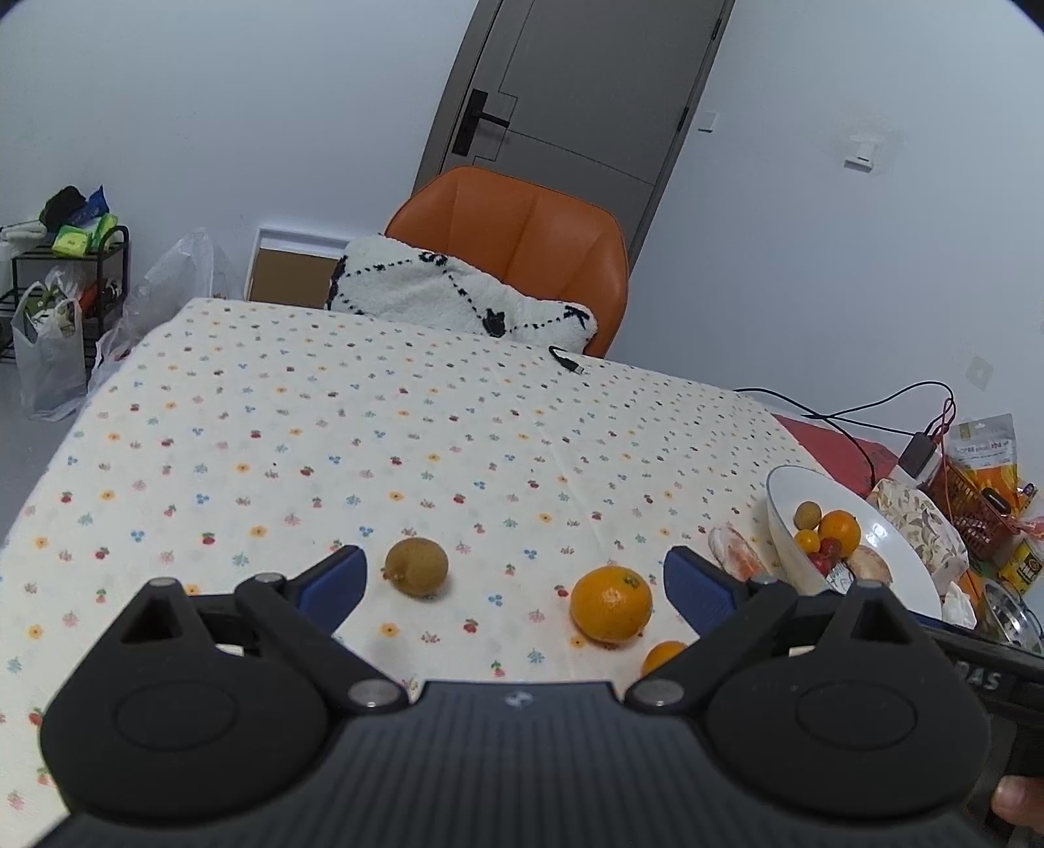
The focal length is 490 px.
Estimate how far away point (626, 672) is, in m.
0.206
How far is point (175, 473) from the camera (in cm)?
20.9
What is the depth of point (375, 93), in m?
1.196
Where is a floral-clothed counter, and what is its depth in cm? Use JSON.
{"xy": [392, 443], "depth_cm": 29.7}
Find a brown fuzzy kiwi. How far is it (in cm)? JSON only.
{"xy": [415, 567], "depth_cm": 19.9}
